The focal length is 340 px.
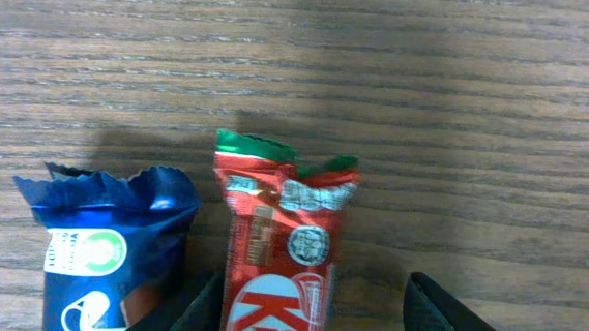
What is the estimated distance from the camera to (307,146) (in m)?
0.103

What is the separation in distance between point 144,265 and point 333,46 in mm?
81

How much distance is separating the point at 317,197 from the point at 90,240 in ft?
0.175

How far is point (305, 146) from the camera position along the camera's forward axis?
0.337 feet

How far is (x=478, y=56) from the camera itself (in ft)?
0.345

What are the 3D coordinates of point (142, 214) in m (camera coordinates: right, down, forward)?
(-0.037, 0.012, 0.084)

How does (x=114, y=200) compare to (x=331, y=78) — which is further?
(x=331, y=78)

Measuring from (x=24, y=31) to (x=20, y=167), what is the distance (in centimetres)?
4.1

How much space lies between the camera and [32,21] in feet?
0.346

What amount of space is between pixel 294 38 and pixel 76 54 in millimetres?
66

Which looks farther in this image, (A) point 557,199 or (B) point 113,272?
(A) point 557,199

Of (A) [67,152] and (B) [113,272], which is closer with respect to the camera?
(B) [113,272]

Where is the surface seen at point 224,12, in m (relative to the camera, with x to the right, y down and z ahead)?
(-0.022, -0.047, 0.106)

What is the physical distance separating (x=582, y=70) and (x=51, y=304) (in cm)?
16.5

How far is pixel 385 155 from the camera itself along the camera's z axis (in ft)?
0.337

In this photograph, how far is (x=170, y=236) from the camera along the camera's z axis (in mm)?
85

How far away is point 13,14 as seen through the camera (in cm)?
10.6

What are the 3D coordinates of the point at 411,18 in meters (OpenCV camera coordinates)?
(0.038, -0.047, 0.106)

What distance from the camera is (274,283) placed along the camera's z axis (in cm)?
7.9

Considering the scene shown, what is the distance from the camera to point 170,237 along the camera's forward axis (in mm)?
85

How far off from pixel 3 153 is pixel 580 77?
18.1 cm
